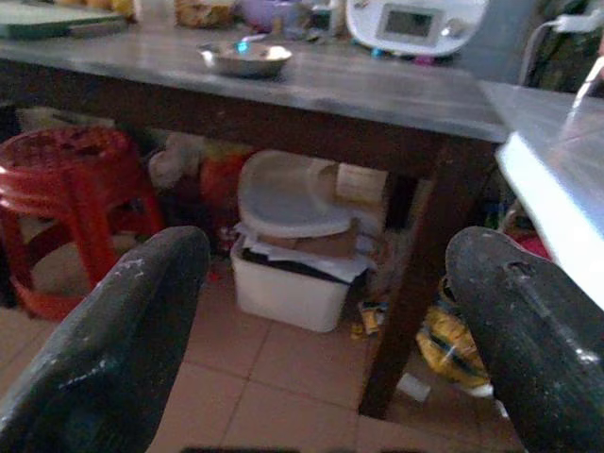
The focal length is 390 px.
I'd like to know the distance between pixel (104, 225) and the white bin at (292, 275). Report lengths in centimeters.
42.0 centimeters

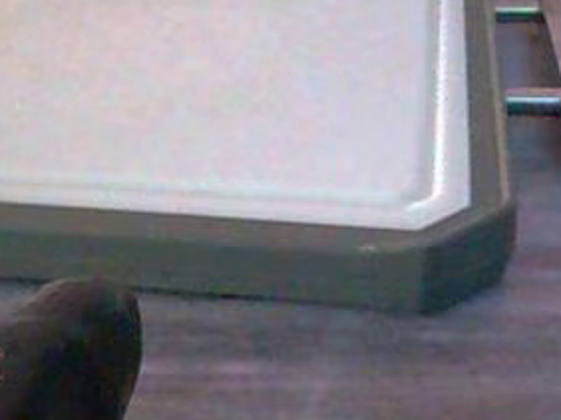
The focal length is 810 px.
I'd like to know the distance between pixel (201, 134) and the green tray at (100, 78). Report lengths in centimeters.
5.4 centimeters

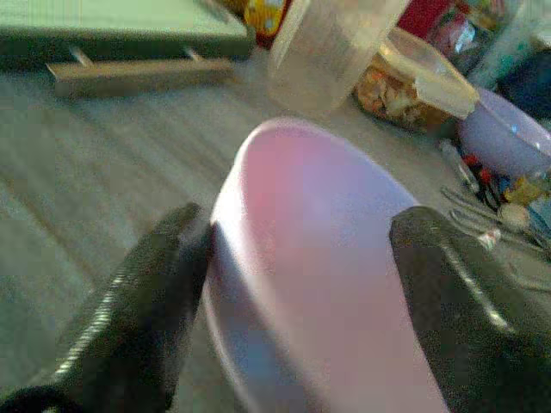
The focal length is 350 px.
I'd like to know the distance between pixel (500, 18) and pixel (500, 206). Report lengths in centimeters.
26.3 centimeters

